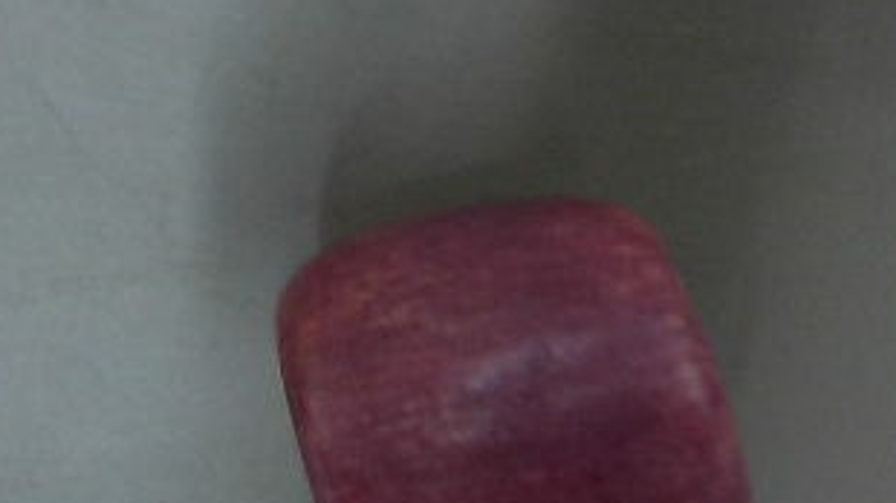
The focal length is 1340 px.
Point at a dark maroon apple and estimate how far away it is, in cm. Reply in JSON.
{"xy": [515, 429], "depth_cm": 19.7}
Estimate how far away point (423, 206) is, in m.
0.23
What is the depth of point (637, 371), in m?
0.20
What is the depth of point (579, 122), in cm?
22.9
